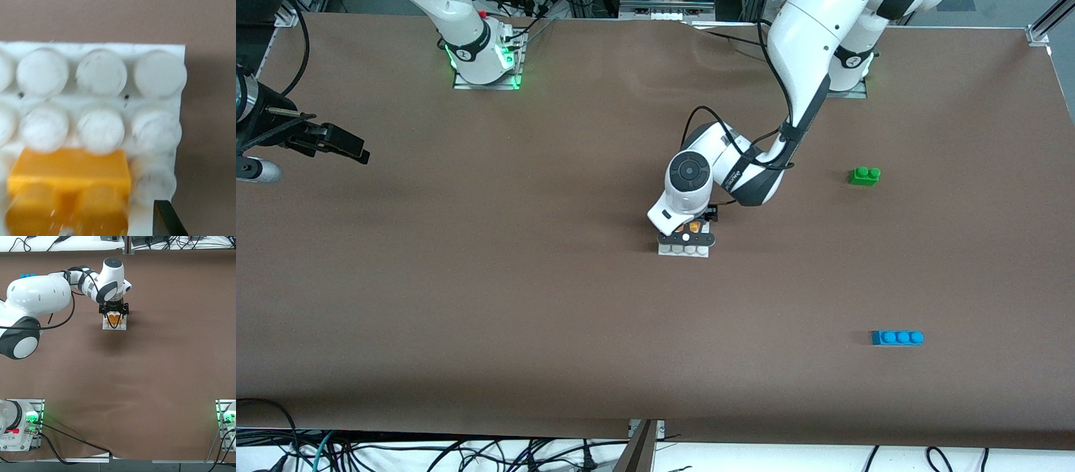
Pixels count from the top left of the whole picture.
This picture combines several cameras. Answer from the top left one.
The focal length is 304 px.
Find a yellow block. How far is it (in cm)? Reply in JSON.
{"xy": [68, 202], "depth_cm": 14.9}
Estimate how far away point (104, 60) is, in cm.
16.0
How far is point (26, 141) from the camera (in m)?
0.17
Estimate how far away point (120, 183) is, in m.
0.15
